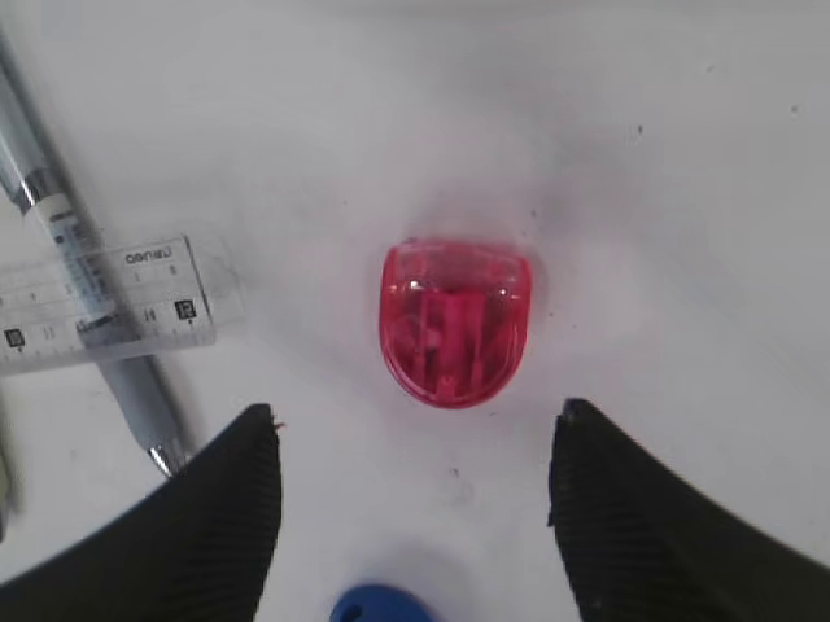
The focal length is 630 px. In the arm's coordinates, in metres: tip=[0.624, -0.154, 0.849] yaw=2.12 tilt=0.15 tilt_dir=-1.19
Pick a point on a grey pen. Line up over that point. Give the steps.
Grey pen: pixel (30, 180)
Spot straight below the gripper: (431, 332)
Error right in the image ≈ -0.105 m
Error up in the image ≈ 0.030 m
Image right, in the arm's axes = (cos(yaw), sin(yaw)) = (cos(2.12), sin(2.12)) = (-0.522, 0.853)
Image up, in the arm's axes = (-sin(yaw), cos(yaw)) = (-0.853, -0.522)
Move = error right × image right + error up × image up = -0.105 × (-0.522, 0.853) + 0.030 × (-0.853, -0.522) = (0.029, -0.105) m
New position = tip + move = (0.624, -0.154) + (0.029, -0.105) = (0.653, -0.259) m
Distance to move = √(0.029² + (-0.105)²) = 0.109 m
Lined up already (within 0.02 m)? 0.109 ≥ 0.02, so no
